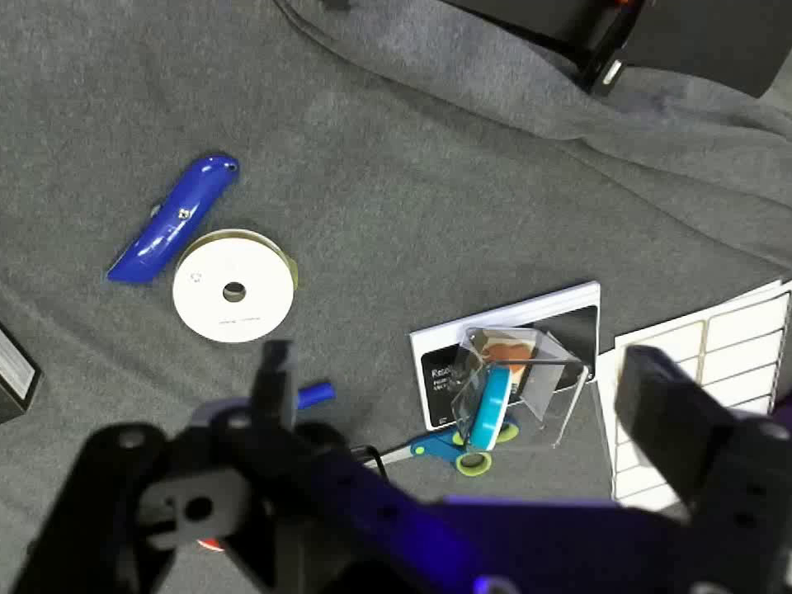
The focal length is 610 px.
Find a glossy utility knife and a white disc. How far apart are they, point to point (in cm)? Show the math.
Glossy utility knife: pixel (209, 174), depth ≈ 47.5 cm
White disc: pixel (231, 287), depth ≈ 52.1 cm
Difference across the image ≈ 8.8 cm
Depth difference = 52.1 − 47.5 = 4.6 cm
Straight-line distance = √(difference across the image² + depth difference²) = √(8.8² + 4.6²) = 9.9 cm
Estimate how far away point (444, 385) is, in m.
0.638
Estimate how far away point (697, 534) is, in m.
0.080
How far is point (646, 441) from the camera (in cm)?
14.8
